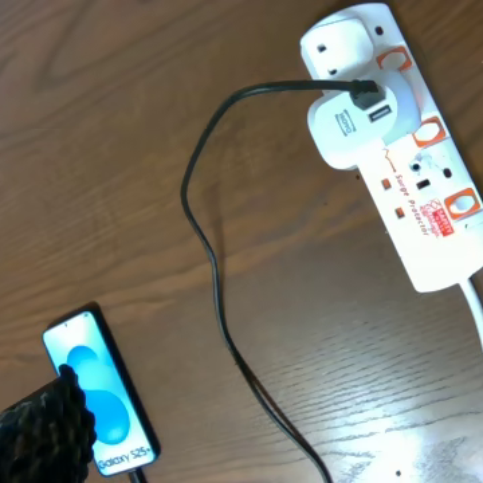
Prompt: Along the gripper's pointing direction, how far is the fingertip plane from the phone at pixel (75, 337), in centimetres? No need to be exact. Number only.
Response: 27

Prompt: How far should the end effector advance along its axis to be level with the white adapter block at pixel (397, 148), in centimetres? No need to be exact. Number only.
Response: 23

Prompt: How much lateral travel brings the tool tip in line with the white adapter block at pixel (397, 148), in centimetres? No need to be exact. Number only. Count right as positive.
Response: +7

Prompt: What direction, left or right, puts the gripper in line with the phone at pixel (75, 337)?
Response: left

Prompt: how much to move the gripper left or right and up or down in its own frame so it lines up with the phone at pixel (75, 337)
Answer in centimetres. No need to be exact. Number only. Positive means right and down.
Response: (-21, +19)

